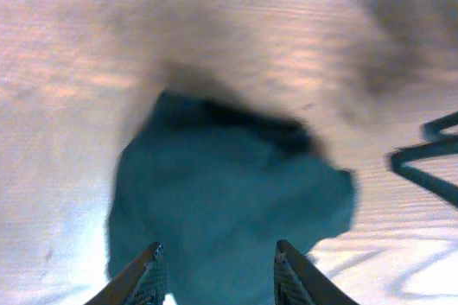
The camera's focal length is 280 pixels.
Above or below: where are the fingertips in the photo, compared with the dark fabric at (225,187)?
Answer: Below.
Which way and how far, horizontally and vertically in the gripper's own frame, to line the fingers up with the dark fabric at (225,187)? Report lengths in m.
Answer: right 0.012 / down 0.079
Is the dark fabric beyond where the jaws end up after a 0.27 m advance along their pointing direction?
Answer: No.
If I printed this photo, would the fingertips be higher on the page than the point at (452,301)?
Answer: Yes.
